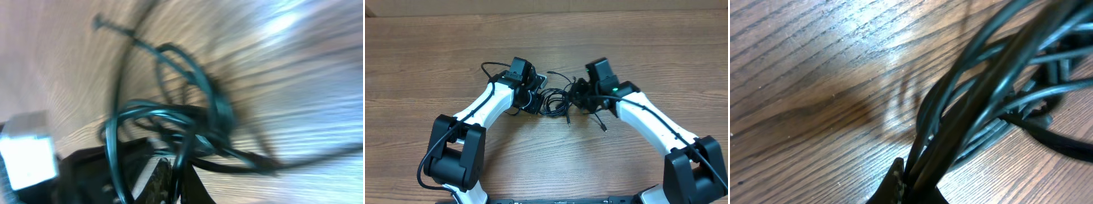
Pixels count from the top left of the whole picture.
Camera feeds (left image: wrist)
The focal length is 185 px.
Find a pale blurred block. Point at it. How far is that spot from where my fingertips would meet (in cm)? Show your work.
Where the fingertips would meet: at (179, 168), depth: about 9.5 cm
Pale blurred block: at (25, 153), depth: about 12.2 cm
Ahead = object depth - fingertip depth = 12.2 - 9.5 = 2.7 cm
Right of the fingertips: about -10.3 cm
Down from the fingertips: about 0.0 cm
Distance = sqrt(ahead^2 + right^2 + down^2) = sqrt(2.7^2 + (-10.3)^2 + 0.0^2) = 10.6 cm
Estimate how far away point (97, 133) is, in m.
0.384
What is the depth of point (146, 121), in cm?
25.1
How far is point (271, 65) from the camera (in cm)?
13.9
